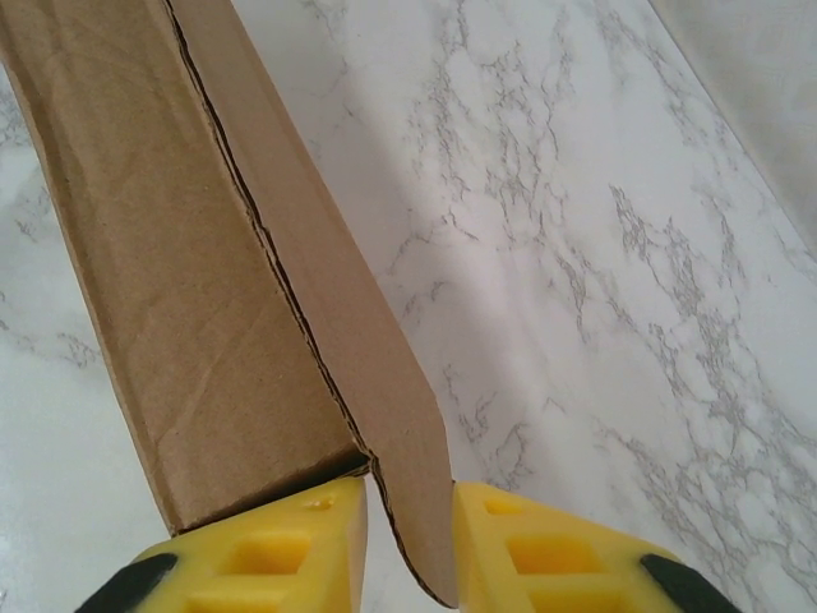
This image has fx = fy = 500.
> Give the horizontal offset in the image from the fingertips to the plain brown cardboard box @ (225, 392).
3.7 cm to the left
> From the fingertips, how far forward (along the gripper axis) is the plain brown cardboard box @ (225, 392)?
1.5 cm
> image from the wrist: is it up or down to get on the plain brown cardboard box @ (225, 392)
Up
